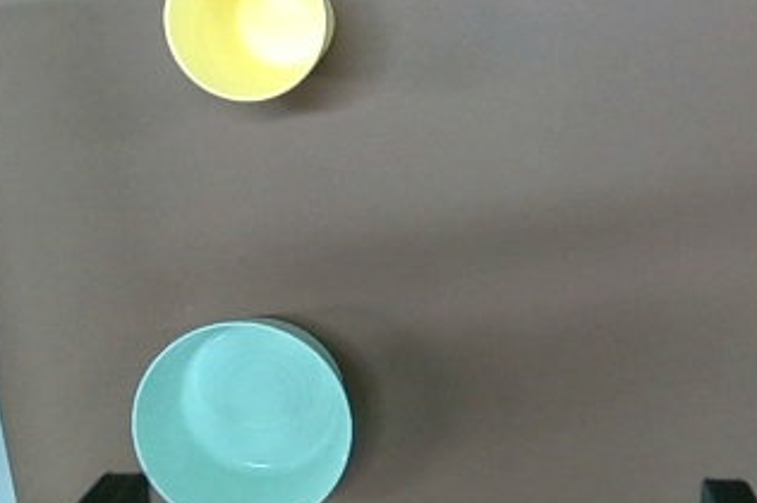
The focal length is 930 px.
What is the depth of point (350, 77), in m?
0.519
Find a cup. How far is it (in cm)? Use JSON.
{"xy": [247, 20], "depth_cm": 51.0}
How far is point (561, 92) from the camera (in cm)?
51.9
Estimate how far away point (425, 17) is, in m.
0.514
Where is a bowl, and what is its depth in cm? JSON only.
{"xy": [243, 422], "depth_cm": 54.4}
